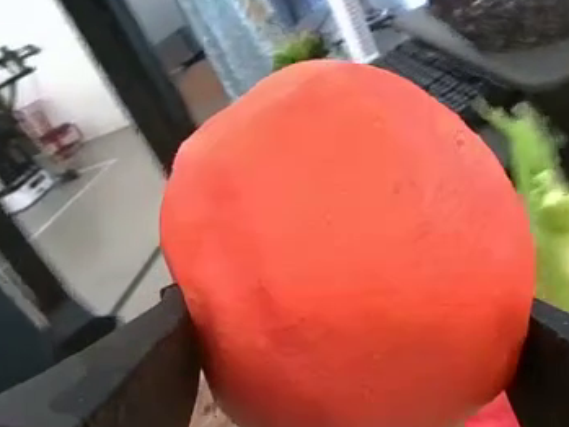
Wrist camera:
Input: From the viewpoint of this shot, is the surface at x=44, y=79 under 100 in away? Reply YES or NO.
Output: NO
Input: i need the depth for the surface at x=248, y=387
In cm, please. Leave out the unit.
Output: 8.4
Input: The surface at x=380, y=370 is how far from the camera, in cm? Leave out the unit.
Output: 7.7
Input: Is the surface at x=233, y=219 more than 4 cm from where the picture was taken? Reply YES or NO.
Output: YES
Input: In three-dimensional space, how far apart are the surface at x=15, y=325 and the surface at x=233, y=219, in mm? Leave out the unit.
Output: 2398
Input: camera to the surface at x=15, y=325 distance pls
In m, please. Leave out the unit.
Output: 2.170
